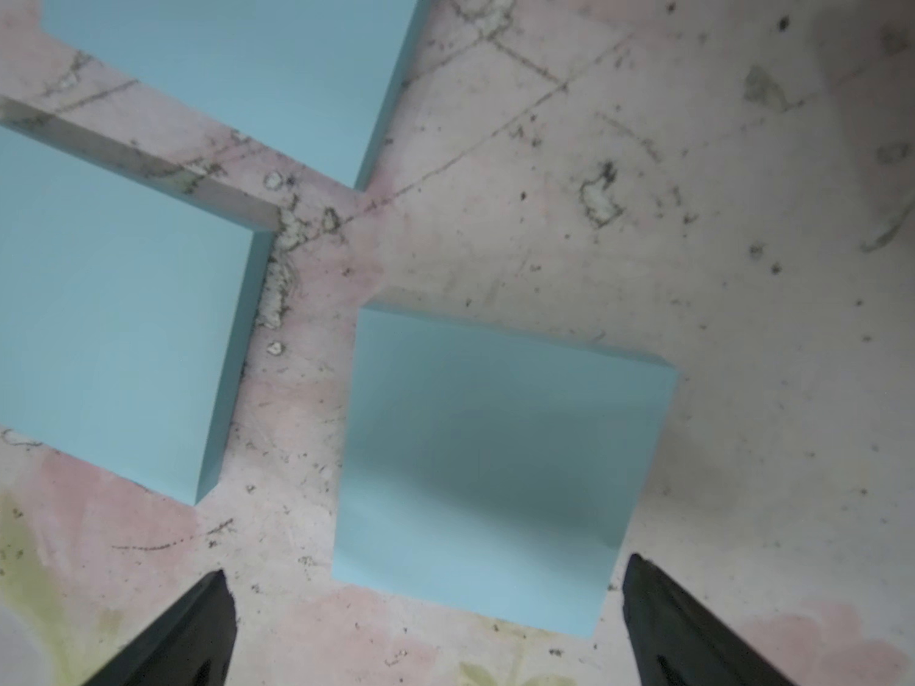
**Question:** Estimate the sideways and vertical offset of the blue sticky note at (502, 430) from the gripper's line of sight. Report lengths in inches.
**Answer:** Right by 0.8 inches, up by 1.0 inches.

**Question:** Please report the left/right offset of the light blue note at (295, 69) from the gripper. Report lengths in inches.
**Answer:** Left by 1.1 inches.

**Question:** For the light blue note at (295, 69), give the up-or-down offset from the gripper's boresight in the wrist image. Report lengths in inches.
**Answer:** Up by 3.9 inches.

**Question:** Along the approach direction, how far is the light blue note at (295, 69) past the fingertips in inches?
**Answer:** Roughly 1.6 inches.

